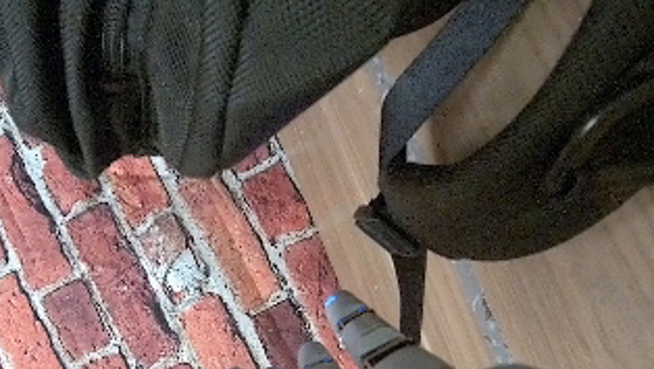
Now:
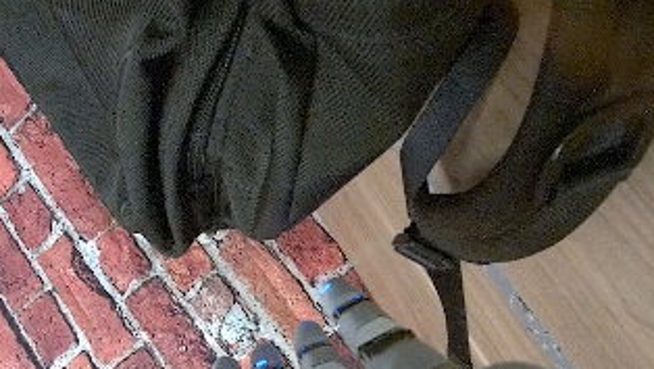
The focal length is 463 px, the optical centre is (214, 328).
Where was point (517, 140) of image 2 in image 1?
[536, 102]
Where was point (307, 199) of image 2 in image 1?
[248, 123]
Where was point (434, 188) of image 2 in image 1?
[413, 156]
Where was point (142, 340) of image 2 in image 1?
[80, 271]
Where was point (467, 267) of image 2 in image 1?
[434, 258]
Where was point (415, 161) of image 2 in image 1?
[399, 118]
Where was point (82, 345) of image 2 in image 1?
[12, 264]
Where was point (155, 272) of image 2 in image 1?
[104, 197]
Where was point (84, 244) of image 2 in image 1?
[27, 151]
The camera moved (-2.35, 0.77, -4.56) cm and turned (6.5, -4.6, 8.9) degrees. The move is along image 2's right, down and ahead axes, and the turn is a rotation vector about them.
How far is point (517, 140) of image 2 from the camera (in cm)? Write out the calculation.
In image 1: (536, 102)
Lens distortion: small, but non-square pixels can throw off triangulation
Estimated depth: about 15.7 cm
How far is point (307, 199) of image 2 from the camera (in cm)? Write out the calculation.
In image 1: (248, 123)
Lens distortion: small, but non-square pixels can throw off triangulation
Estimated depth: about 17.5 cm
